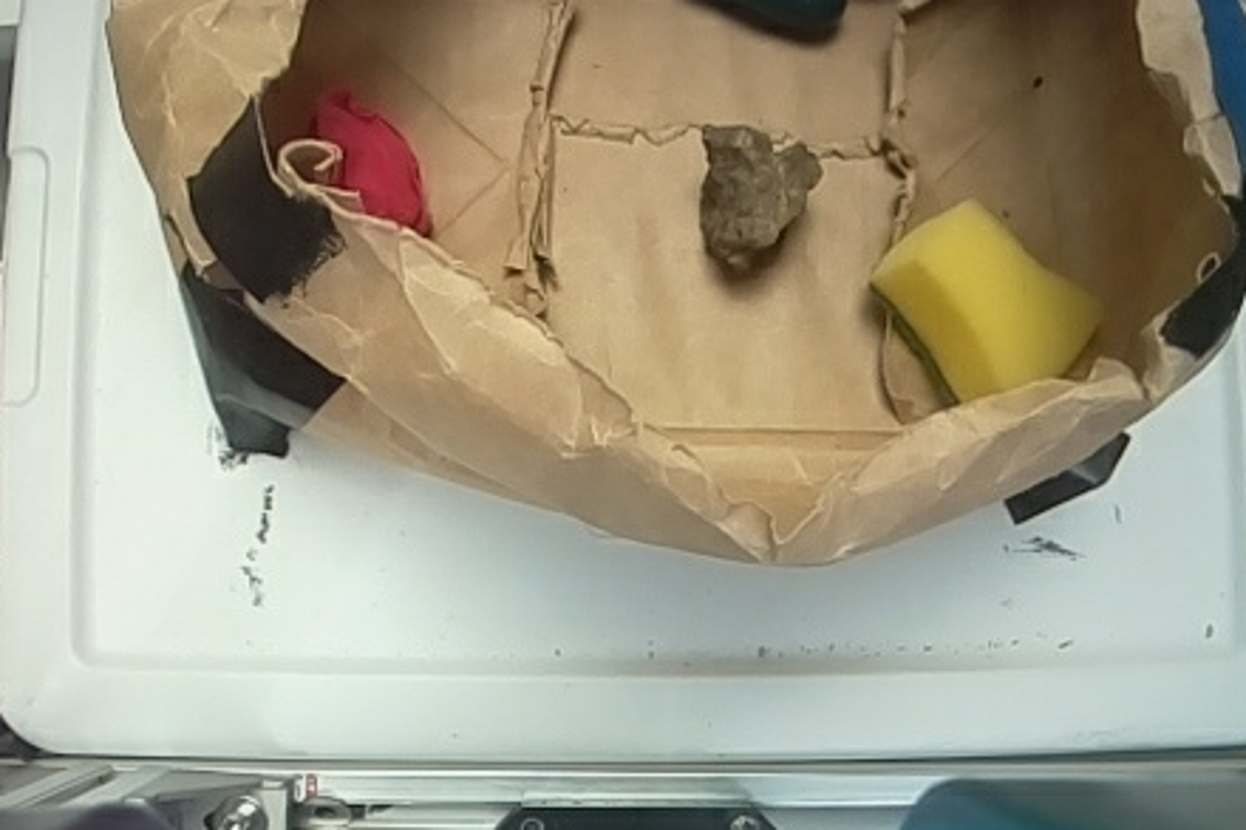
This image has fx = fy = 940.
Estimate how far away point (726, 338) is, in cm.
27.6
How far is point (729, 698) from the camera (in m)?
0.27
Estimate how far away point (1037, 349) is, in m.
0.24
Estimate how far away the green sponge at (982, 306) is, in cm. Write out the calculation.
Actual span ≈ 3.6 cm
Edge pixels: (925, 350), (1040, 263)
Span in the image = √((1040 − 925)² + (350 − 263)²) = 144 px
Depth = focal length × actual span / span in the image = 940 × 3.6 / 144 = 23.5 cm
